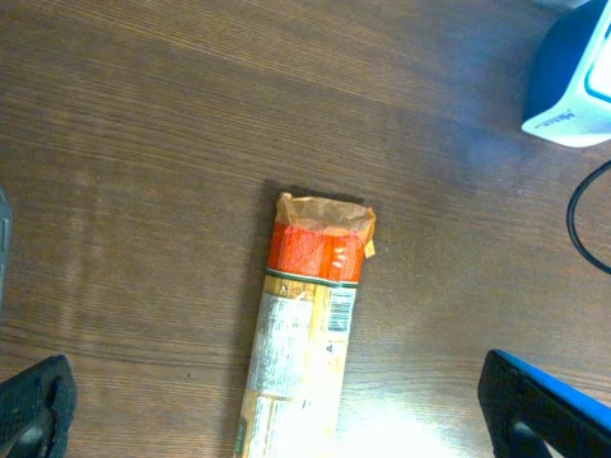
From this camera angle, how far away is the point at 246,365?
1.199 feet

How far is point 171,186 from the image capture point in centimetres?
34.5

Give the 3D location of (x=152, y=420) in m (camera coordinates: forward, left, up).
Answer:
(0.342, 0.131, -0.163)

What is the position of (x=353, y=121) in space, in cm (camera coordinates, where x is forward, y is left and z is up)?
(39.3, -4.4, 10.1)

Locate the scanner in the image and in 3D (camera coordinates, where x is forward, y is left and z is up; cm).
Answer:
(591,70), at (38.3, -25.5, 14.2)

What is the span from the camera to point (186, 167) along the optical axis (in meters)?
0.35

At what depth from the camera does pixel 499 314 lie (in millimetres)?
443

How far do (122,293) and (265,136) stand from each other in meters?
0.18

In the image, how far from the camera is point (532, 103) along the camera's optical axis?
1.422 feet

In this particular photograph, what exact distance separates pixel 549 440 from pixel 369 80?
373 mm

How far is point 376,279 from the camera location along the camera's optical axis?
402 millimetres

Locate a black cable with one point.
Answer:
(573, 219)

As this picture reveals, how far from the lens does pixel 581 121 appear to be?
0.41 m

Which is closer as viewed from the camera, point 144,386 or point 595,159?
point 144,386

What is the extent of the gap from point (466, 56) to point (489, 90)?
0.140 ft

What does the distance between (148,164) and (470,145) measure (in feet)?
1.03

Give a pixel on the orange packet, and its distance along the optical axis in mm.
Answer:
[304,333], 345 mm

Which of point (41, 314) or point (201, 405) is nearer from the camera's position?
point (41, 314)

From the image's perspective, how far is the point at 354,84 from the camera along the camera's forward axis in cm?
39.3

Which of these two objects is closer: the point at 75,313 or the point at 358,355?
the point at 75,313
